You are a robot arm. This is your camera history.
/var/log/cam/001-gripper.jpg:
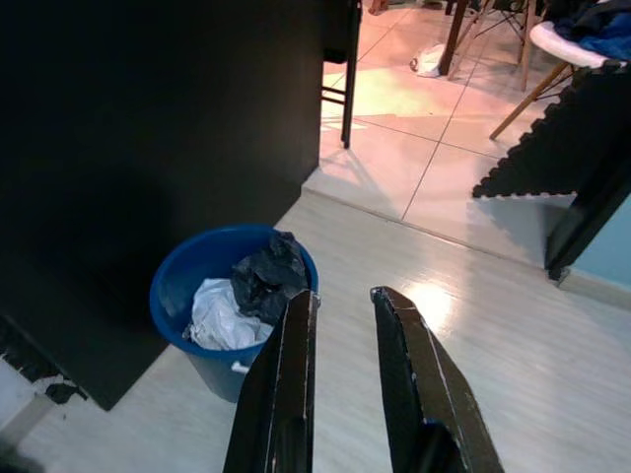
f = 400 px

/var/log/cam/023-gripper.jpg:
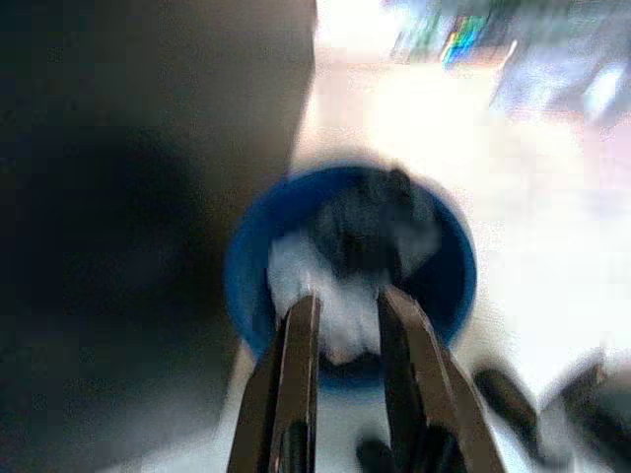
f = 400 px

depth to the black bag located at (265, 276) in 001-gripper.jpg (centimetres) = 80.5
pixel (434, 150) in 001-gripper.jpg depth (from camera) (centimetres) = 151.3
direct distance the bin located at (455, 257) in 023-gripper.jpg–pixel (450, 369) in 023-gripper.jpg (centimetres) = 43.0
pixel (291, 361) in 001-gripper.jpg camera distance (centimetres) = 7.7
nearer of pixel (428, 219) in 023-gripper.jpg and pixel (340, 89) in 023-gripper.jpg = pixel (428, 219) in 023-gripper.jpg
